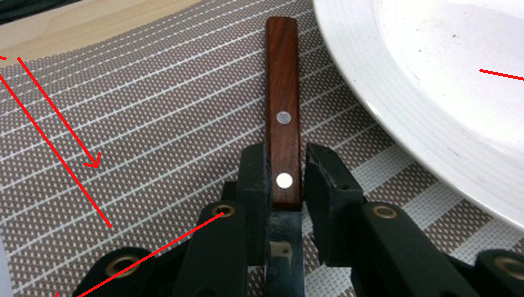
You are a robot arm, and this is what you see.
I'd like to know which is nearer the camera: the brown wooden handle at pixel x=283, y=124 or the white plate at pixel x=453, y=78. brown wooden handle
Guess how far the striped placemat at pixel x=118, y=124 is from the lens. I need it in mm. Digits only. 122
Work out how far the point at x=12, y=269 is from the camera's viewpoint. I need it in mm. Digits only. 97
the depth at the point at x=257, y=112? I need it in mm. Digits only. 127
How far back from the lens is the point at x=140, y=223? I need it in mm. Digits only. 104
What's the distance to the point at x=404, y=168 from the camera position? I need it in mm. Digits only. 118
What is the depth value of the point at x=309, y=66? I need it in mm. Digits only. 139
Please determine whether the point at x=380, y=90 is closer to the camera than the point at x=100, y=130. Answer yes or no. yes
